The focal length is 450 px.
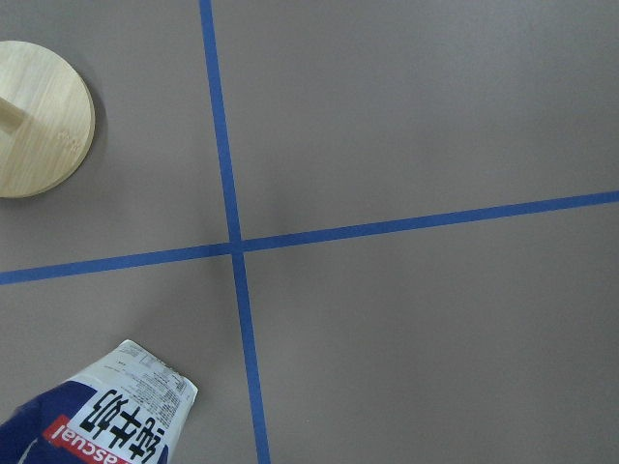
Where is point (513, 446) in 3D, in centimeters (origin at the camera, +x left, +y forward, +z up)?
(-17.5, 38.7, -18.3)

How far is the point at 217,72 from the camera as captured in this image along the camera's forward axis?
383mm

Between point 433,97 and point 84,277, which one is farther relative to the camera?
point 433,97

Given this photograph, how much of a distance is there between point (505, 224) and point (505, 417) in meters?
0.167

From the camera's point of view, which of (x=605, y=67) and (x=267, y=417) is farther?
(x=605, y=67)

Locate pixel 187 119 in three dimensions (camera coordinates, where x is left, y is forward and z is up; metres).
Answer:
(0.103, 0.379, 0.097)

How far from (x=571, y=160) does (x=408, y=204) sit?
155mm

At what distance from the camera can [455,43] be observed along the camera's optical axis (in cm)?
40.1

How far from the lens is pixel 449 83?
39.9 centimetres

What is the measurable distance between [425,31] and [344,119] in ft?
0.357

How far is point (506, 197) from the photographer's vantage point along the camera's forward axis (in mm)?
398

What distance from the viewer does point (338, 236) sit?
0.384 meters

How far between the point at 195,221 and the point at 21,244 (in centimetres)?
14.0

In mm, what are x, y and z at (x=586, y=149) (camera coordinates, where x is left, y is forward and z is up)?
(-250, 406, 77)

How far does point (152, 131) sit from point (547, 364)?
0.395 metres

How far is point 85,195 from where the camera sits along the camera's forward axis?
0.369 metres

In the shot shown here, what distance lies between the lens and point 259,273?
37.7 centimetres

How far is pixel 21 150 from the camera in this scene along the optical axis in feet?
1.165

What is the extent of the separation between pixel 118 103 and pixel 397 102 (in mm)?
238

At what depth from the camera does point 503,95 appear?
402 millimetres
